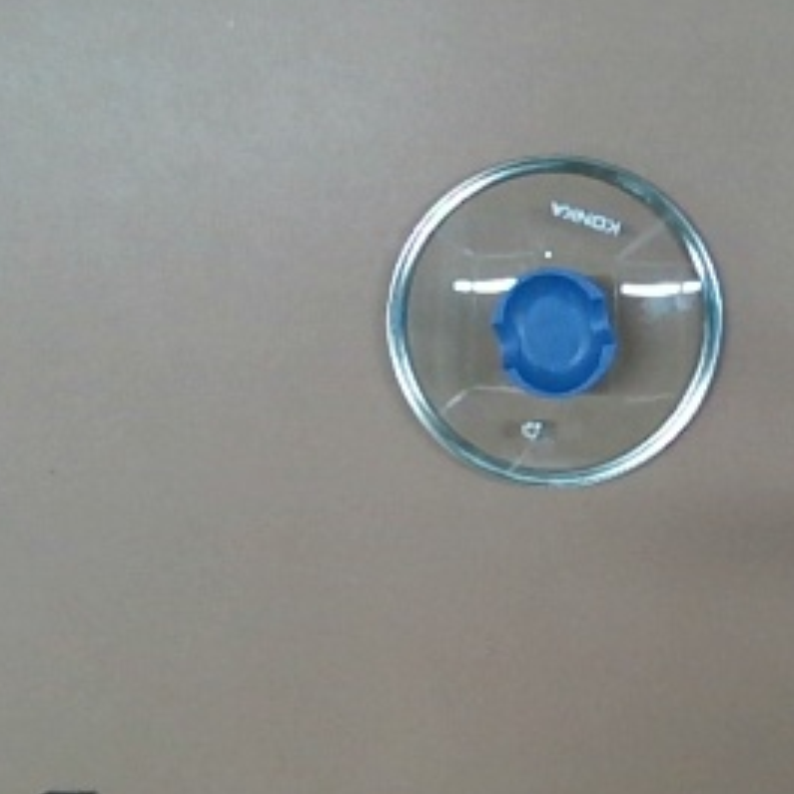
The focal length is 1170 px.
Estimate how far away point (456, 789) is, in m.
0.658
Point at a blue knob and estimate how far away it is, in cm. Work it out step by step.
Position in the image: (552, 316)
Opposite edges: (539, 270), (570, 395)
Size in pixels = √((570 − 539)² + (395 − 270)²) = 129 px
Physical size ≈ 6.1 cm
Distance from the camera = focal length × physical size ÷ size in pixels = 1170 × 6.1 ÷ 129 = 55.3 cm
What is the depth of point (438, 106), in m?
0.588
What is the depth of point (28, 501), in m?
0.634
